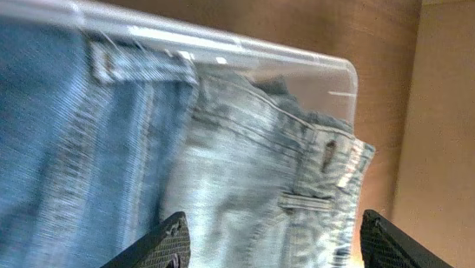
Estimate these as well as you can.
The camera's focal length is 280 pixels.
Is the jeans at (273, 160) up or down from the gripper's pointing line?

Down

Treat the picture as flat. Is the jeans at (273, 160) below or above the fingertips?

Above

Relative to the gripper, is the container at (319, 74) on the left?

No

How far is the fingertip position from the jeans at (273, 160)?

0.158 m

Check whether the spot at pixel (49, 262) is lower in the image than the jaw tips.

Yes

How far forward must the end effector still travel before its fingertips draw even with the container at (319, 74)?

0.204 m

